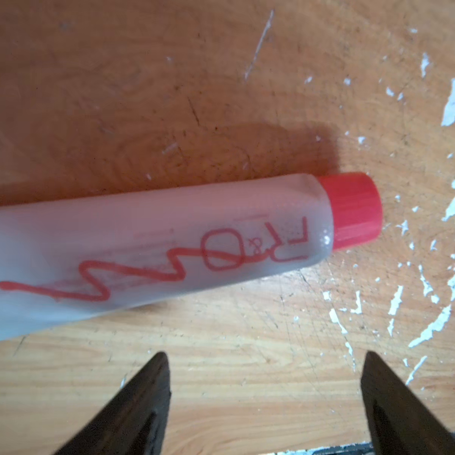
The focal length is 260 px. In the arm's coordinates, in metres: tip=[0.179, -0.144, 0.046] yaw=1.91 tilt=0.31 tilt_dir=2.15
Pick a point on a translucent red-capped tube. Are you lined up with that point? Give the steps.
Translucent red-capped tube: pixel (116, 260)
Going straight down, the gripper lands at: (243, 309)
Gap right in the picture ≈ -0.041 m
Gap up in the picture ≈ 0.045 m
Picture right, in the arm's axes = (cos(yaw), sin(yaw)) = (cos(1.91), sin(1.91)) = (-0.333, 0.943)
Picture up, in the arm's axes = (-sin(yaw), cos(yaw)) = (-0.943, -0.333)
Move = gap right × picture right + gap up × picture up = -0.041 × (-0.333, 0.943) + 0.045 × (-0.943, -0.333) = (-0.029, -0.054) m
Goal = tip + move = (0.179, -0.144) + (-0.029, -0.054) = (0.150, -0.198) m
Length of the move = √((-0.029)² + (-0.054)²) = 0.061 m
Lined up (within 0.02 m)? 0.061 ≥ 0.02, so no
